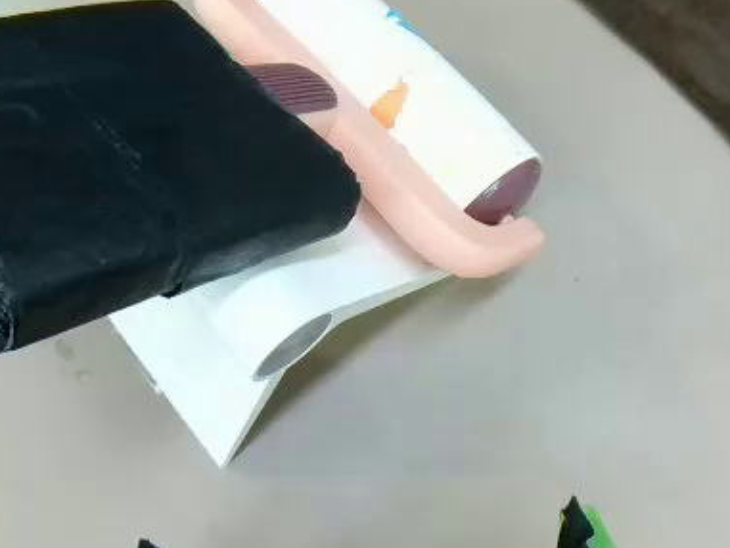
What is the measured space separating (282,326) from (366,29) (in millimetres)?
98

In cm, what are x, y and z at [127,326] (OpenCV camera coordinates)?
(-8.6, 1.8, 24.1)

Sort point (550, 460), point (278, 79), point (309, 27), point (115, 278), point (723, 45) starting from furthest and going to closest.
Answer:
point (723, 45), point (550, 460), point (309, 27), point (278, 79), point (115, 278)

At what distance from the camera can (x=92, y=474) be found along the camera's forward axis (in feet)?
0.786

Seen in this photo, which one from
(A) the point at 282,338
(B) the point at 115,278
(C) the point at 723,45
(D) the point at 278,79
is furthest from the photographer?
(C) the point at 723,45

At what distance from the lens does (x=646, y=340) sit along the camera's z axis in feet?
0.765

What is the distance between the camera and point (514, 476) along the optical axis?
0.743 feet

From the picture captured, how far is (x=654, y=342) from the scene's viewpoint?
23.3 cm

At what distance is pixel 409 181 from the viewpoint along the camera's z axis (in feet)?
0.586

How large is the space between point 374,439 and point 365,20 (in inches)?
5.42

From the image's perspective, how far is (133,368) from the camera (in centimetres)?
24.8

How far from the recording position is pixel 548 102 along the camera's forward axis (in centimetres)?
25.7

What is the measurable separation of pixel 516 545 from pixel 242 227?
155 millimetres

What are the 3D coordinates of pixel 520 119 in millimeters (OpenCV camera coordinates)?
(59, -59, 256)

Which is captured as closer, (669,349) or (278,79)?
(278,79)

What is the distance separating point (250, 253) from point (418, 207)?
53 millimetres

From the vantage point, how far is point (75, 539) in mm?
234

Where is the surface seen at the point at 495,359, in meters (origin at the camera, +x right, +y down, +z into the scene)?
(0.046, 0.029, 0.237)

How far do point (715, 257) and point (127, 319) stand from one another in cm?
21.7

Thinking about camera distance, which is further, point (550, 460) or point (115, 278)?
point (550, 460)

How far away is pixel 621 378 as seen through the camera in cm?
23.1

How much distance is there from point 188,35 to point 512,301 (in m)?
0.142

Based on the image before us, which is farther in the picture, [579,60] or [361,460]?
[579,60]
